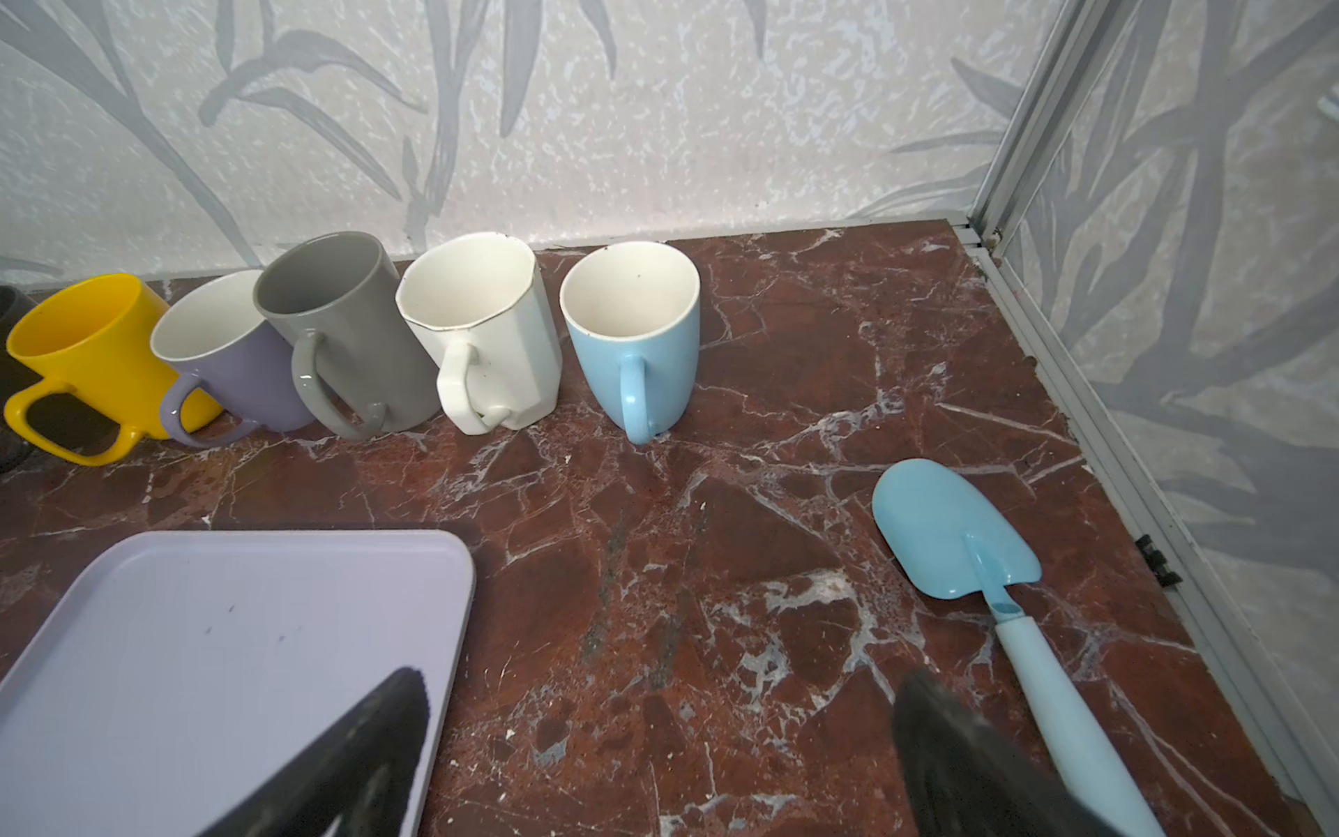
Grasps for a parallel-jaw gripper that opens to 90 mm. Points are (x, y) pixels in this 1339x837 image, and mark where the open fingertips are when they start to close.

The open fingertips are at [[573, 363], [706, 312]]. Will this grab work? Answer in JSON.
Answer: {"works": true}

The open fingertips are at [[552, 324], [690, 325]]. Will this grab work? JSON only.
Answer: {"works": false, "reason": "finger_hits_object"}

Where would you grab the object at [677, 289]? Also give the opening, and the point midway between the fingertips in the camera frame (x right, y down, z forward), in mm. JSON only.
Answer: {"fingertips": [[566, 342], [705, 313]], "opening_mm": 90, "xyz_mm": [-10, -56, 299]}

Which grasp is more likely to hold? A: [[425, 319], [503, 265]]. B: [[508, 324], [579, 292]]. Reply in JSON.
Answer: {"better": "B", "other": "finger_hits_object"}

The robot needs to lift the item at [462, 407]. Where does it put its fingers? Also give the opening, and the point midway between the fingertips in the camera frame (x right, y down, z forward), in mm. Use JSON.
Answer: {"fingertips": [[426, 372], [561, 308]], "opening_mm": 90, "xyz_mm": [-97, -49, 295]}

